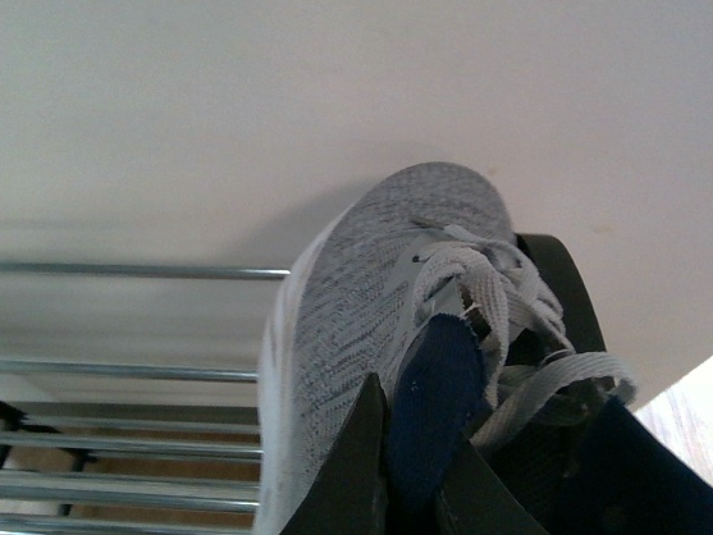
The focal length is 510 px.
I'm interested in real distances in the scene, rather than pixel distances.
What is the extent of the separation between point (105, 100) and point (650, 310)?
38.8 cm

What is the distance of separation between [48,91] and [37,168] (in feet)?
0.174

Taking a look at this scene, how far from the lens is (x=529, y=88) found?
232 mm

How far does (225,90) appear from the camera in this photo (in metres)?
0.232

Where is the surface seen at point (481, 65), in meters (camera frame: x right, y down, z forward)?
(0.055, -0.088, 0.223)

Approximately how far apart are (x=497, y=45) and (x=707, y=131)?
0.122 meters

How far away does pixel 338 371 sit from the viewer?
0.124m

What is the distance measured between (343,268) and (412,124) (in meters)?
0.123

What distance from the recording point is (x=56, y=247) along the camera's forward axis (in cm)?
31.9

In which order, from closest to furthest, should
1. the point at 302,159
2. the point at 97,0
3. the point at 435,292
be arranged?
the point at 435,292 → the point at 97,0 → the point at 302,159

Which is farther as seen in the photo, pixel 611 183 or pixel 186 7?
pixel 611 183

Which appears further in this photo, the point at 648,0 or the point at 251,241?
the point at 251,241

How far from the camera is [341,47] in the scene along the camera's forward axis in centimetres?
21.7

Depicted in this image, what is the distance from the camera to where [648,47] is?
8.58 inches

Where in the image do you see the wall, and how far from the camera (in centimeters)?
(327, 78), 22.8 centimeters

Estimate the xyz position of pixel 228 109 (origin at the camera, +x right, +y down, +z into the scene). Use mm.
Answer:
(-60, -74, 240)

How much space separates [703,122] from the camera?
24.8cm

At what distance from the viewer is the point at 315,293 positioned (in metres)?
0.146
